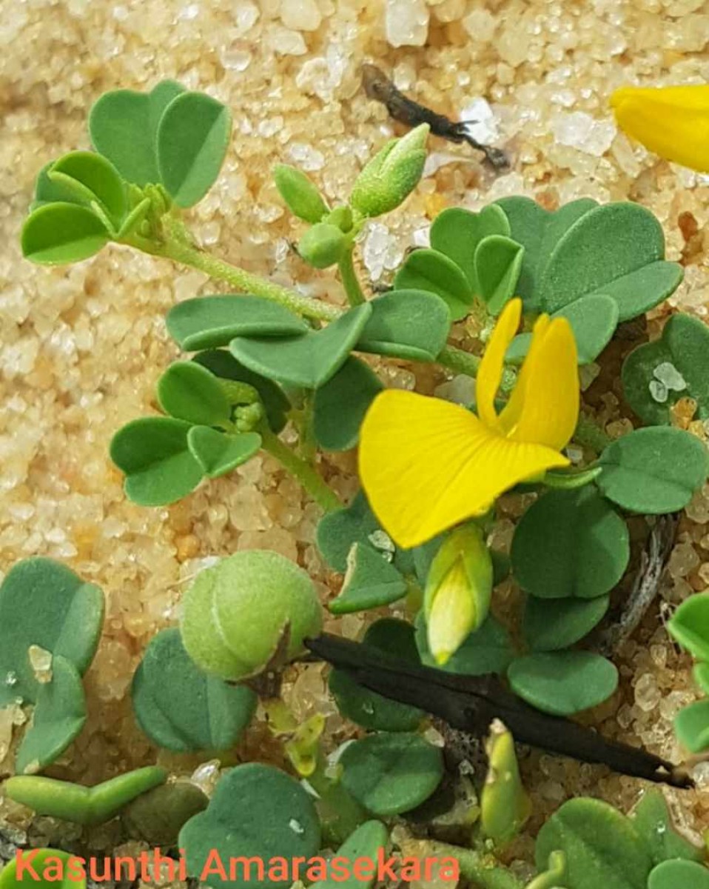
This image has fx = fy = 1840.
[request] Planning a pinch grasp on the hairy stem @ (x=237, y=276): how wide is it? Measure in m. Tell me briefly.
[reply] Just about 0.001 m.
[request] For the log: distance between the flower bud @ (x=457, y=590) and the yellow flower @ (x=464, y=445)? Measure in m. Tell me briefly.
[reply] Roughly 0.006 m.
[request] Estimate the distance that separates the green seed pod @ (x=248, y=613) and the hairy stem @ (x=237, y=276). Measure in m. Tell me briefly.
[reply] About 0.020 m, straight-line.
